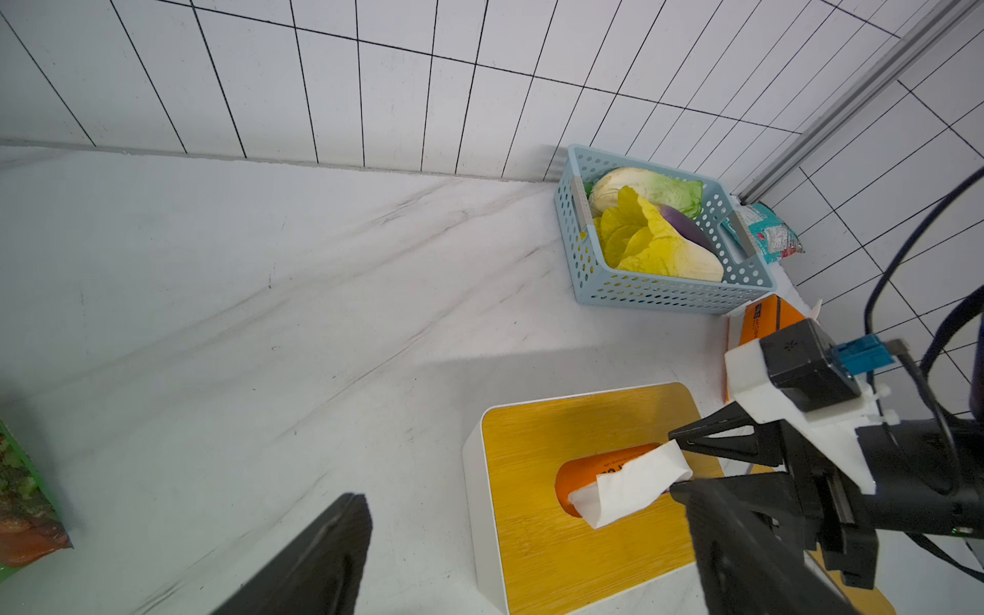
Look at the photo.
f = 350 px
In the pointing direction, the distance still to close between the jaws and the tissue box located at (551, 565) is 2.7 inches.
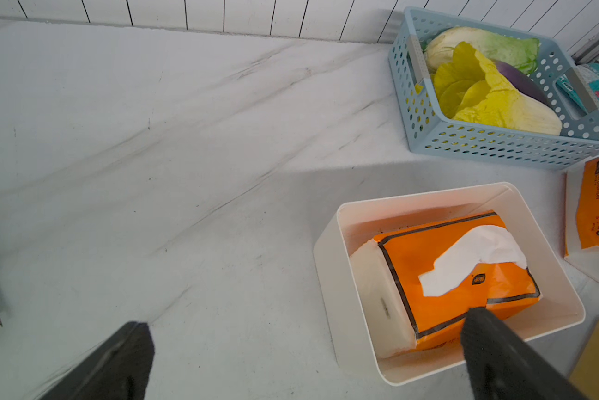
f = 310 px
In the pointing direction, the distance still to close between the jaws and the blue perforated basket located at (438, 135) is 12.0 inches.
